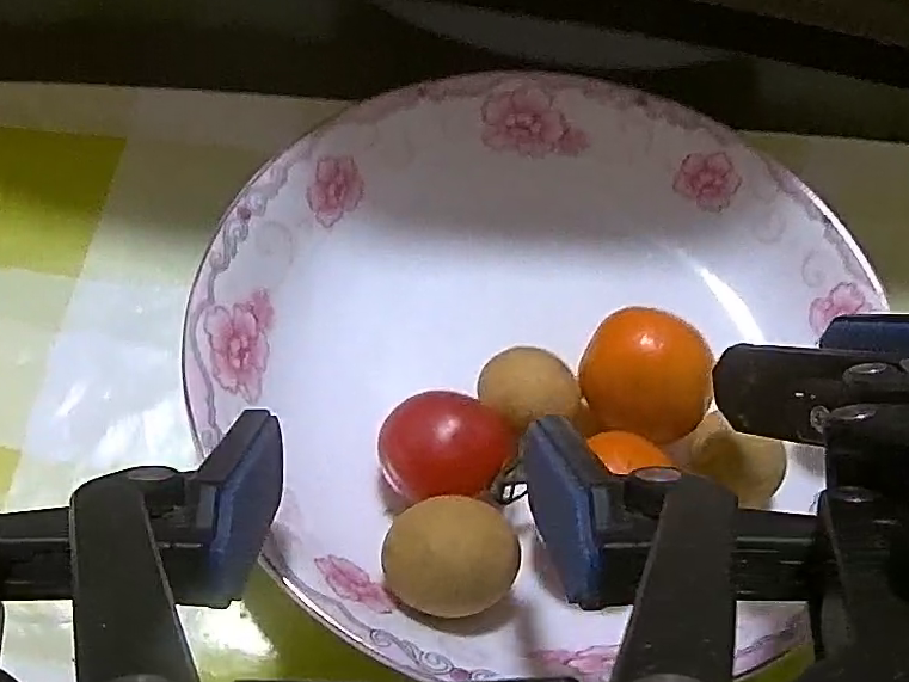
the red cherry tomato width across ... 2.8 cm
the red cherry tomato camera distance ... 19.5 cm
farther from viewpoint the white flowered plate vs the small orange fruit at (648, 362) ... the white flowered plate
